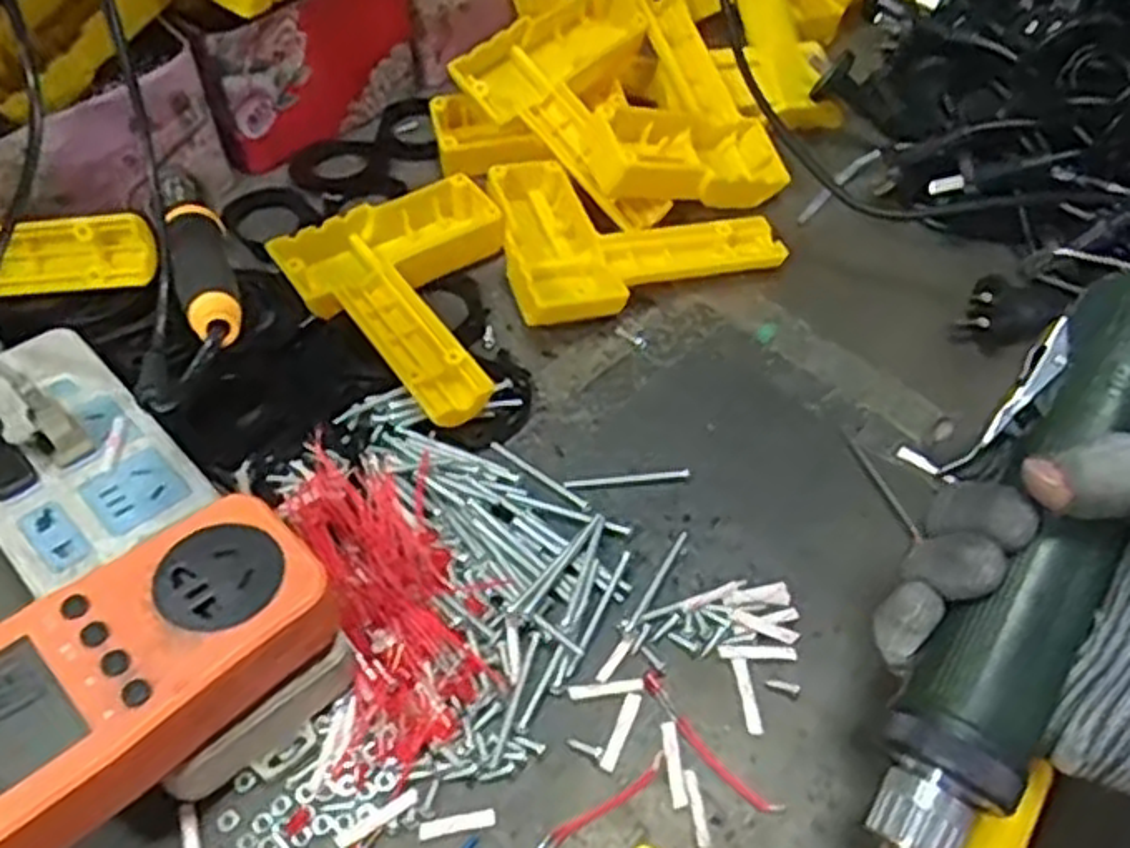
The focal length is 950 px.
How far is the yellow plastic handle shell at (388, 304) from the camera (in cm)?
48.2
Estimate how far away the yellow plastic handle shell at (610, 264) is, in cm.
51.5
